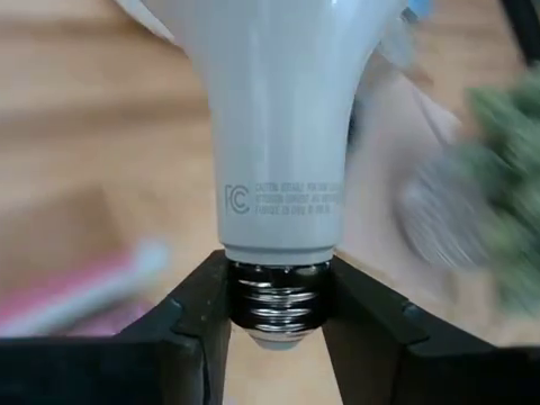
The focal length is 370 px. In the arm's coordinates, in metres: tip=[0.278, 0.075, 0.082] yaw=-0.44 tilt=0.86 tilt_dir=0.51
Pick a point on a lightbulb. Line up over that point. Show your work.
Lightbulb: at (275, 124)
Going straight down, the gripper lands at: (158, 290)
Error right in the picture ≈ -0.025 m (as if seen from straight overhead; perspective puts the point's pixel right of the landing spot)
Error up in the picture ≈ 0.023 m
Picture right, in the arm's axes = (cos(yaw), sin(yaw)) = (cos(-0.44), sin(-0.44)) = (0.905, -0.426)
Picture up, in the arm's axes = (-sin(yaw), cos(yaw)) = (0.426, 0.905)
Move = error right × picture right + error up × picture up = -0.025 × (0.905, -0.426) + 0.023 × (0.426, 0.905) = (-0.013, 0.031) m
Goal = tip + move = (0.278, 0.075) + (-0.013, 0.031) = (0.265, 0.106) m
Length of the move = √((-0.013)² + 0.031²) = 0.034 m
Lined up to begin with (within 0.02 m)? 0.034 ≥ 0.02, so no
